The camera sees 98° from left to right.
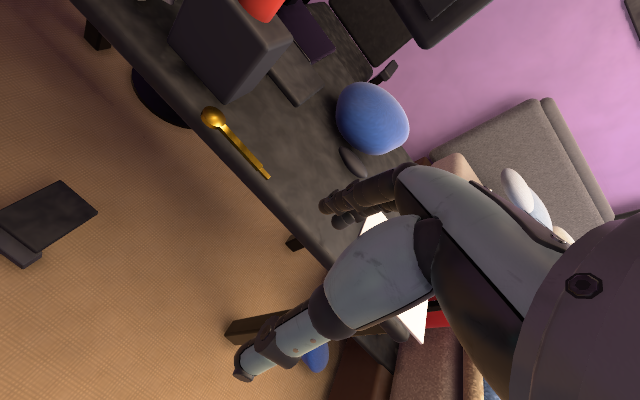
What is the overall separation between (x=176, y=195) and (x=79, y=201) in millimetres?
325

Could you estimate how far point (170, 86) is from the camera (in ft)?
1.396

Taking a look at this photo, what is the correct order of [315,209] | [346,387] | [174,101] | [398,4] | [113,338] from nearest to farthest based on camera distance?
[174,101] → [315,209] → [398,4] → [113,338] → [346,387]

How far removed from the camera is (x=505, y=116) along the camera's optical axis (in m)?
2.086

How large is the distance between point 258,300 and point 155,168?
691 mm

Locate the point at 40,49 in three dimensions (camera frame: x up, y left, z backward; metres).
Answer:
(0.539, 1.002, -1.005)

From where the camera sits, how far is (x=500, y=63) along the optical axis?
2060 mm

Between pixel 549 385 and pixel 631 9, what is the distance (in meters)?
2.687

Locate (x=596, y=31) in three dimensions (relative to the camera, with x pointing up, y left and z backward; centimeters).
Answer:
(107.1, -175.8, -178.3)

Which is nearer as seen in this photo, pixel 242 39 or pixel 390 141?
pixel 242 39

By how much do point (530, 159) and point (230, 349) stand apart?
2429mm

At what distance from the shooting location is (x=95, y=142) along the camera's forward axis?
1013mm

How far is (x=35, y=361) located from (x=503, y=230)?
110.4 cm

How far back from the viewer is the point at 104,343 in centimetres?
83.0

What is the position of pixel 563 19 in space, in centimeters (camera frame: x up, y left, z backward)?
(116.3, -156.9, -180.7)

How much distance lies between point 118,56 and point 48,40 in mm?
217

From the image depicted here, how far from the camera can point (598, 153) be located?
2.156 meters

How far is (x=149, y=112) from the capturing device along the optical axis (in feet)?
3.926

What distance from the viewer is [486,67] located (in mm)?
2105

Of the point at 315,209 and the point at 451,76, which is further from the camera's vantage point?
the point at 451,76

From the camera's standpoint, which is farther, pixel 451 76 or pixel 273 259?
pixel 451 76

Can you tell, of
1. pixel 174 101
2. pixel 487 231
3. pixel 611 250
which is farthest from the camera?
pixel 174 101

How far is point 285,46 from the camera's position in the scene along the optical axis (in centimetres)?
43.9
